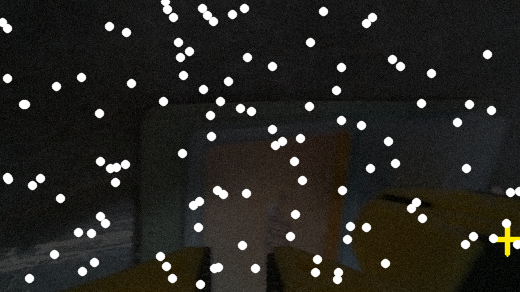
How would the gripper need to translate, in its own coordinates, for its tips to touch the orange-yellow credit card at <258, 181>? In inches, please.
Right by 0.2 in; up by 0.2 in; forward by 1.1 in
